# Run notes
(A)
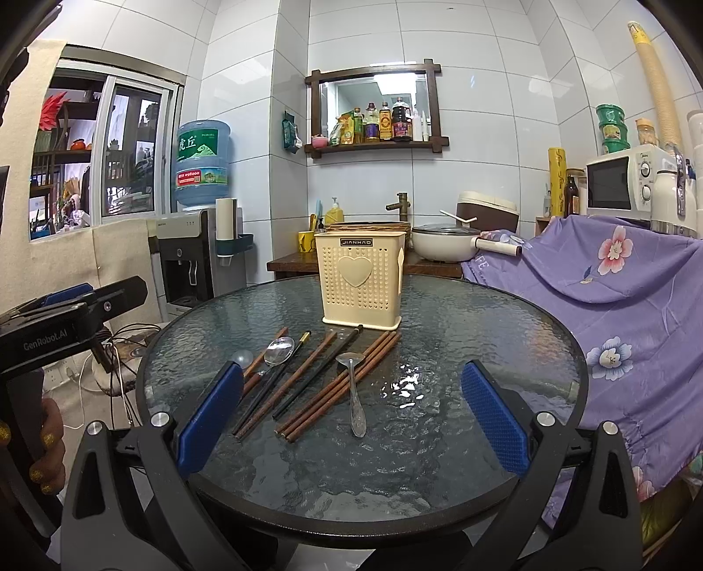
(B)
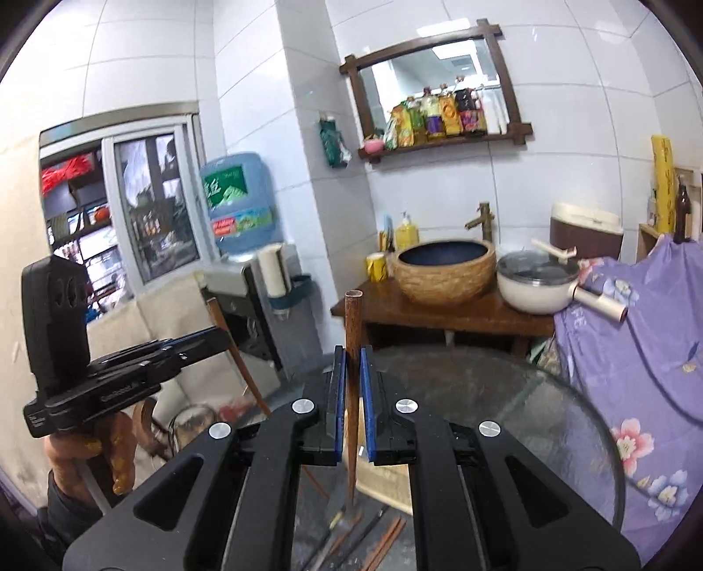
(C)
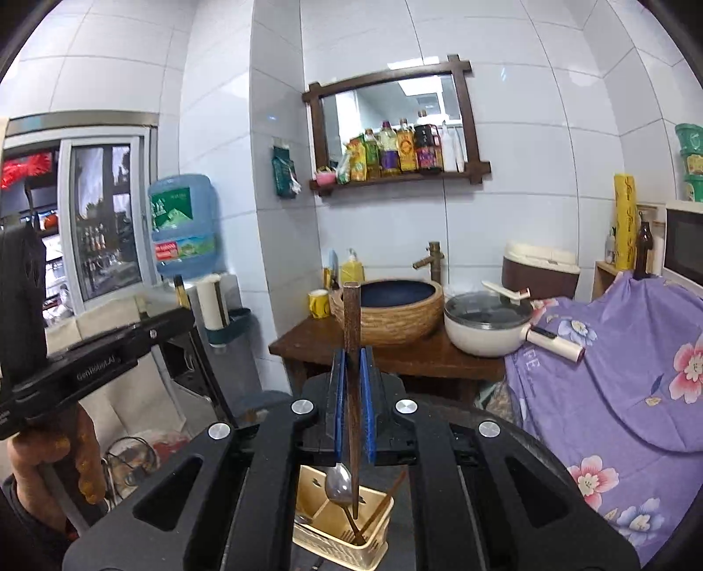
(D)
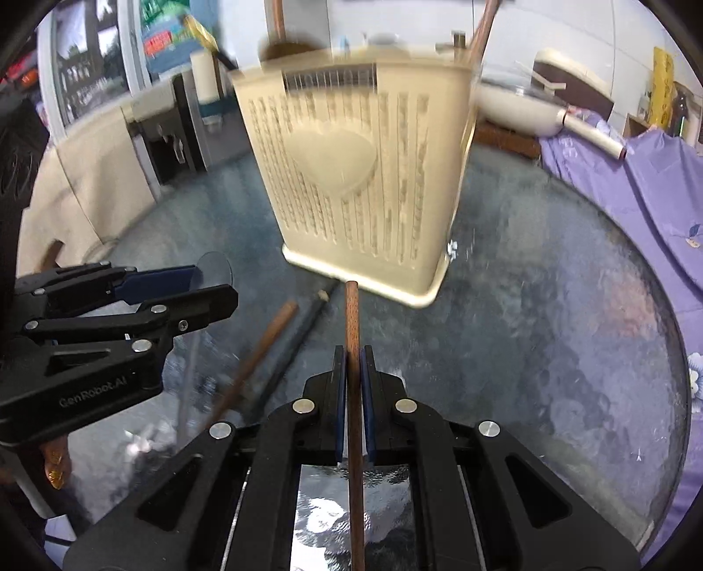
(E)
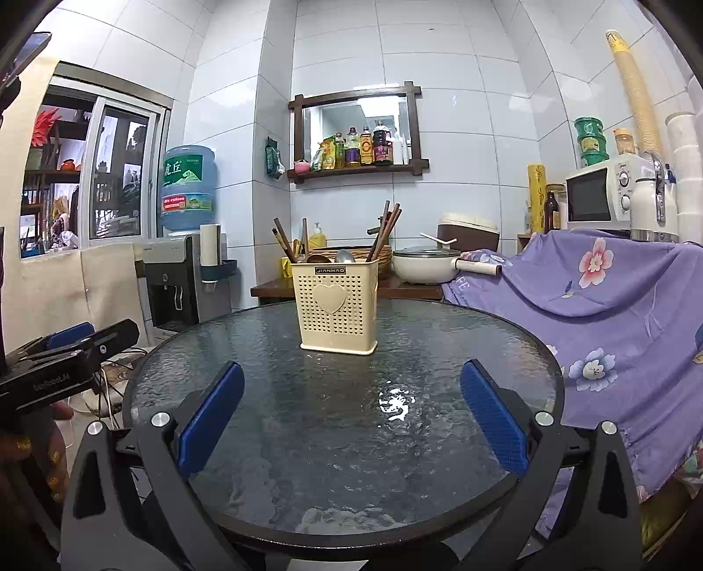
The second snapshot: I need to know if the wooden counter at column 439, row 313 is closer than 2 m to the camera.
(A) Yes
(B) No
A
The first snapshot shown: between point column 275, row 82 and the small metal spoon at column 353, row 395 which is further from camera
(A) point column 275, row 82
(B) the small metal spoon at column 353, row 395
A
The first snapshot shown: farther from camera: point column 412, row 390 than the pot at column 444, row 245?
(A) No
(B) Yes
A
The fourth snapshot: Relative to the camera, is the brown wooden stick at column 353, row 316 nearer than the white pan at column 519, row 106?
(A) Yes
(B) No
A
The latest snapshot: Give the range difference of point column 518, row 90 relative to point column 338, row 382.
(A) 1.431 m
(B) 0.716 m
B
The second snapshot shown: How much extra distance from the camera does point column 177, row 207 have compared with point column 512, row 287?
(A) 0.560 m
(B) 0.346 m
B
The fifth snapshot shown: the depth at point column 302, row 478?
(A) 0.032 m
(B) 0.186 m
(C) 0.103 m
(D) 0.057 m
B
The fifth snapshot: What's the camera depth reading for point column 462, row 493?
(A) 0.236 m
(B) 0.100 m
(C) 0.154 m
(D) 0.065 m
C
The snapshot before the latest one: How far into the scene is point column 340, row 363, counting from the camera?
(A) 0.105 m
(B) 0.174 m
A
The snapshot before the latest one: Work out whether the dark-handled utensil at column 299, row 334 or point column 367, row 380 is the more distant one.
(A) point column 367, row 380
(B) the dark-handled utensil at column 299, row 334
B
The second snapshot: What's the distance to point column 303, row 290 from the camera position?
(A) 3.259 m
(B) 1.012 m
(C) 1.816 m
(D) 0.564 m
B
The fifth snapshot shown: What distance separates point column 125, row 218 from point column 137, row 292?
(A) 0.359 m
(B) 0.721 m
A
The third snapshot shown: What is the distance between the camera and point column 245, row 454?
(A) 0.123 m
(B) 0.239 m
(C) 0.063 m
C
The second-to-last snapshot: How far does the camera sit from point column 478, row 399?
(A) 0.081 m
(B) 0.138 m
B
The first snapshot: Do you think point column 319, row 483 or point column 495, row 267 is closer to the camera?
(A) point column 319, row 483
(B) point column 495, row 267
A
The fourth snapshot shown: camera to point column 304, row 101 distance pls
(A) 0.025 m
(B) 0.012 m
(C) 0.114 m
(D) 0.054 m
C
